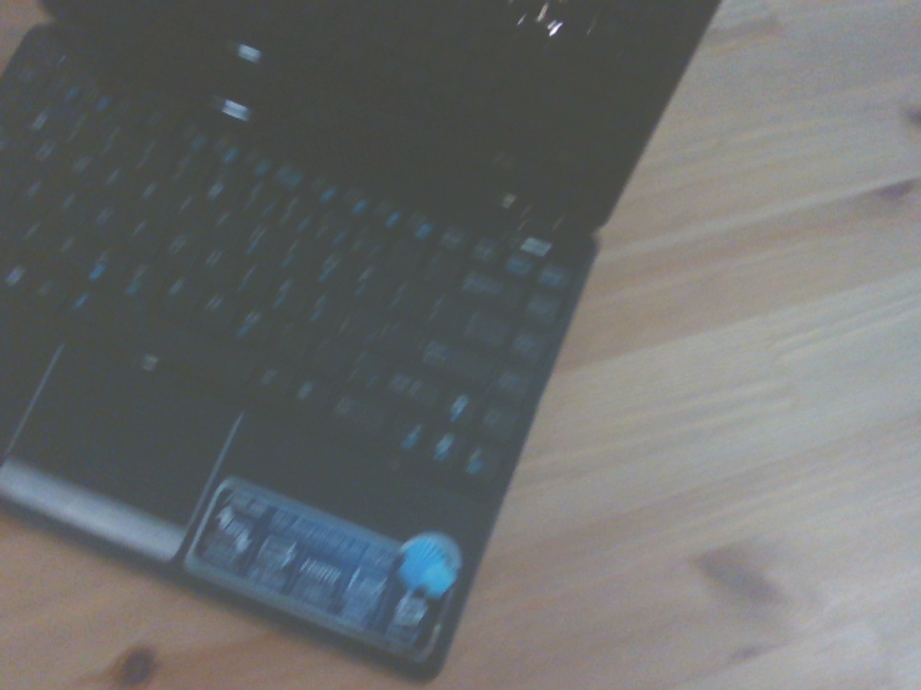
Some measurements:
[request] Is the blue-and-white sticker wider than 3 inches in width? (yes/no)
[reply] No
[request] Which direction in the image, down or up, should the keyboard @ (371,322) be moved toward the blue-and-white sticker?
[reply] Down
